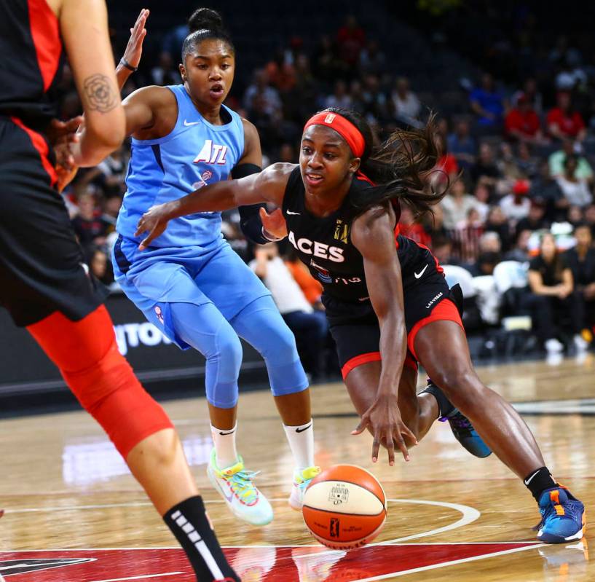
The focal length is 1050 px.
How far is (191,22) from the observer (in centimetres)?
513

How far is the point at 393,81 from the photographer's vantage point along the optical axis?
65.0 feet

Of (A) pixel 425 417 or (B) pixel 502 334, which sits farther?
(B) pixel 502 334

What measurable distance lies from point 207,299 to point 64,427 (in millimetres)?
5172

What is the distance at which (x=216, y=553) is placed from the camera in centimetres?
287

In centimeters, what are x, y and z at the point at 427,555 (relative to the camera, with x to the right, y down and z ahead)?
(46, 94, 375)

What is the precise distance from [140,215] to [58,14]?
2.27 metres

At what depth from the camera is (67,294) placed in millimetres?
2822

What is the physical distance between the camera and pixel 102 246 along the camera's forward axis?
11438 mm

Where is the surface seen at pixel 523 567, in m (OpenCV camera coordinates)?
(0.74, 0.91, 3.47)

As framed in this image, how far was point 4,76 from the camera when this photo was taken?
9.14 feet

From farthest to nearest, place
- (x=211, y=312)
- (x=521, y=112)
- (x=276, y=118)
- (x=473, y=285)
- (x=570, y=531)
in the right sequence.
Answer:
(x=521, y=112) > (x=276, y=118) > (x=473, y=285) > (x=211, y=312) > (x=570, y=531)

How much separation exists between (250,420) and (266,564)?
5.27 metres

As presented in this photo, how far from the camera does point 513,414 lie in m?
4.12

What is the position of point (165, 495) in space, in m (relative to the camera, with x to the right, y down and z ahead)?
(-0.36, 0.56, 2.88)

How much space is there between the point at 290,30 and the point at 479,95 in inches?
151

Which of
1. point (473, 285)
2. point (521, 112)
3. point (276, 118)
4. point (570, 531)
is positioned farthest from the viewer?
point (521, 112)

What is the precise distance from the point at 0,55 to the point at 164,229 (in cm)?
195

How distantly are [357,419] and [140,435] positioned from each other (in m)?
5.68

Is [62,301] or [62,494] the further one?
[62,494]

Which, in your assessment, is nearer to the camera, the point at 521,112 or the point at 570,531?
the point at 570,531

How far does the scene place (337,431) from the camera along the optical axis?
7848mm

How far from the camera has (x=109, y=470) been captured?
6.82m
